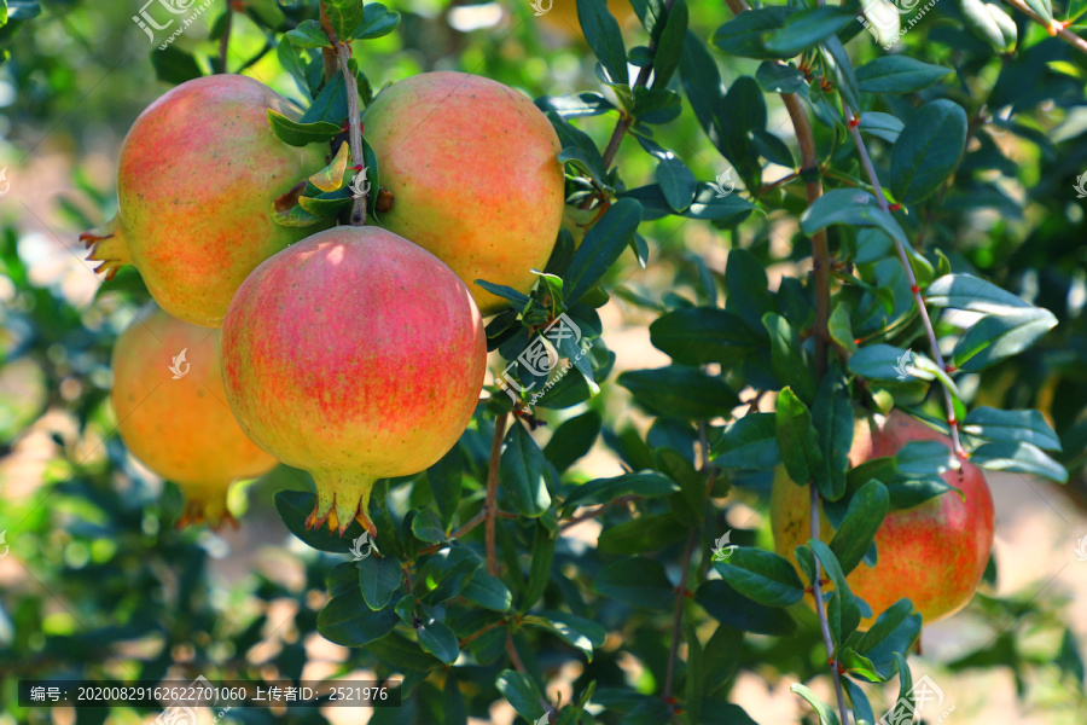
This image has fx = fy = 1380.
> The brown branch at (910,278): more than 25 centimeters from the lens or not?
yes
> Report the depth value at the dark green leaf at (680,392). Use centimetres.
60.1 centimeters
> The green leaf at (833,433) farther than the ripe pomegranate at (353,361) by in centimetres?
10.5 centimeters
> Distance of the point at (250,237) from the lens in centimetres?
48.6 centimeters
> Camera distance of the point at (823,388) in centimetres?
54.0 centimeters
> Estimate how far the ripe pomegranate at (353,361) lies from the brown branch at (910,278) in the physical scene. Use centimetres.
20.8 centimeters
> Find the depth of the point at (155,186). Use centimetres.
48.7 centimeters
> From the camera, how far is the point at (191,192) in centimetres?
48.2 centimeters
